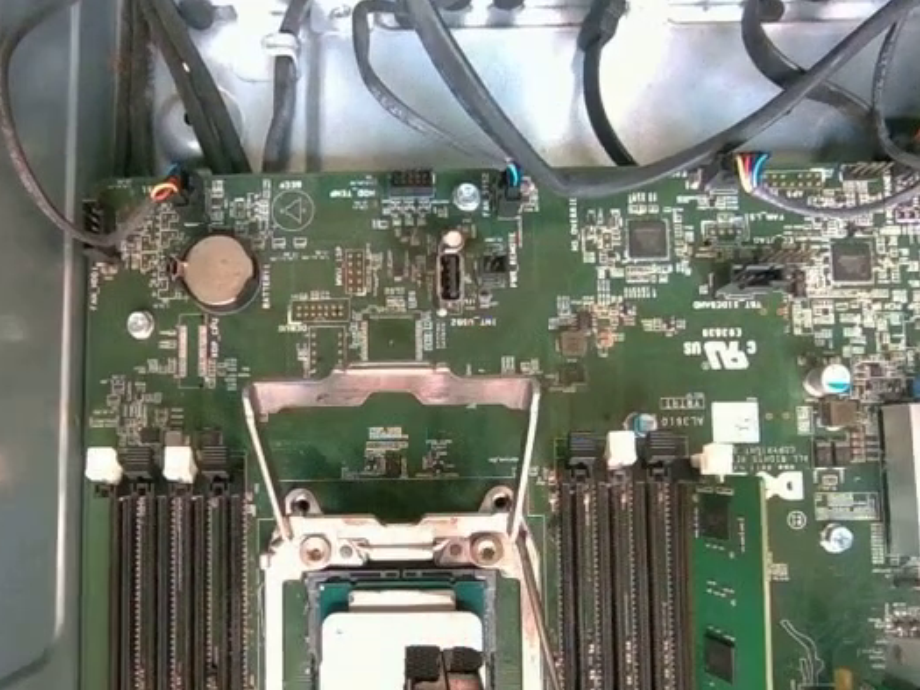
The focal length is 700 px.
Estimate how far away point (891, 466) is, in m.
0.189
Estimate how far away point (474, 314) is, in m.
0.198
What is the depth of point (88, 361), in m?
0.199
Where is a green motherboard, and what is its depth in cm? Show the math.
Position in the image: (367, 351)
Endpoints: (86, 487), (887, 496)
Size in pixels = √((887 − 86)² + (496 − 487)²) = 801 px
Actual size ≈ 22.1 cm
Distance from the camera = focal length × actual size ÷ size in pixels = 700 × 22.1 ÷ 801 = 19.3 cm
